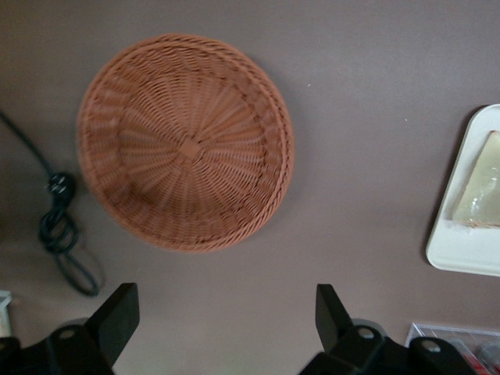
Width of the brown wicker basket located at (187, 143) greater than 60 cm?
No.
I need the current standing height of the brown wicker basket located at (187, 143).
5.9 cm.
